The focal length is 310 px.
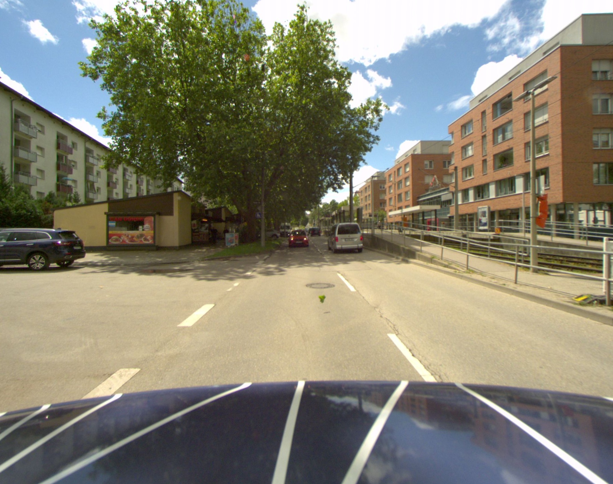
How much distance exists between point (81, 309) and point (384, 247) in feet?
47.6

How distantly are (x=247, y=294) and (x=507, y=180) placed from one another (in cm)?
3382

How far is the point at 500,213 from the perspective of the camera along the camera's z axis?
3331cm

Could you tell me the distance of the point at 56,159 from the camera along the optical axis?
1525 inches

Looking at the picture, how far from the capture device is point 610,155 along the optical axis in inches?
960

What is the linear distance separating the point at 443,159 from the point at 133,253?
54.9m

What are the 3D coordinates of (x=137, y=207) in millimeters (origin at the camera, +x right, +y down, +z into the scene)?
(-11932, -2422, 21307)

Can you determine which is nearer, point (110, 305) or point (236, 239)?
point (110, 305)

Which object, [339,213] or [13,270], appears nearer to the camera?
[13,270]

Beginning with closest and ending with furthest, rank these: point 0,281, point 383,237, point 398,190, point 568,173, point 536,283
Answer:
point 536,283 < point 0,281 < point 383,237 < point 568,173 < point 398,190

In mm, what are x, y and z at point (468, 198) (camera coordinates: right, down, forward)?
(20956, -5712, 39713)

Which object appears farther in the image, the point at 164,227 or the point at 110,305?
the point at 164,227

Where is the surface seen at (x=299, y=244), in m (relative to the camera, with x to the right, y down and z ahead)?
(-0.63, 0.14, 25.34)

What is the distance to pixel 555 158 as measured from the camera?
25156mm

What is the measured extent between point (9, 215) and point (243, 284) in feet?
64.2

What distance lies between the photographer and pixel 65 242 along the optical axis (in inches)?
481

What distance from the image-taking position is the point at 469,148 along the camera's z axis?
3839cm

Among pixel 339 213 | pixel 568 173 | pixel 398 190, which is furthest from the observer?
pixel 398 190

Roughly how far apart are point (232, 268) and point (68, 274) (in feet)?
20.6

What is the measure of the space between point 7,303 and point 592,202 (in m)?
35.8

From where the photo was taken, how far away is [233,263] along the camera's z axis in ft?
49.8

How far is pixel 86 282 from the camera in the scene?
9.86 m

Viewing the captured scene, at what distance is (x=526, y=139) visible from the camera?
2789cm
